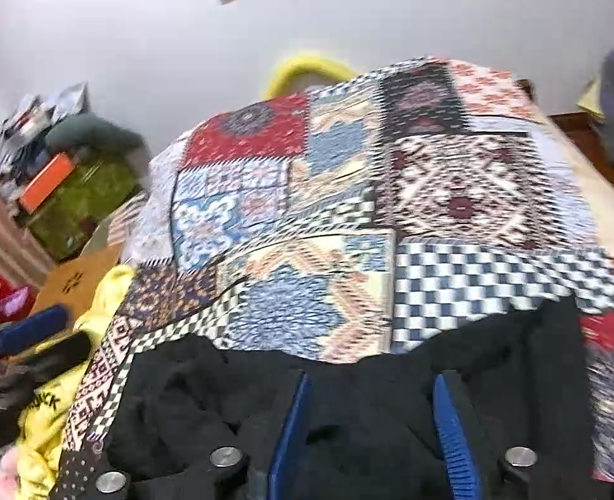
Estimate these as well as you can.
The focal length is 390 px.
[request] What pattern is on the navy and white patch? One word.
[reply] Checkered
[request] What is the depth value of the patchwork cover at 444,195?
[reply] 49.8 centimeters
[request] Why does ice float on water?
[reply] Ice floats because it is less dense than liquid water.
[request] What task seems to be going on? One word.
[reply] Folding
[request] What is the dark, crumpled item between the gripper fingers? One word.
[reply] Cloth
[request] I want the depth gap: how far behind pixel 605,47 is pixel 218,94?
[reply] 53.7 centimeters
[request] How far away from the viewer does pixel 154,21 sit?
[reply] 133.2 centimeters
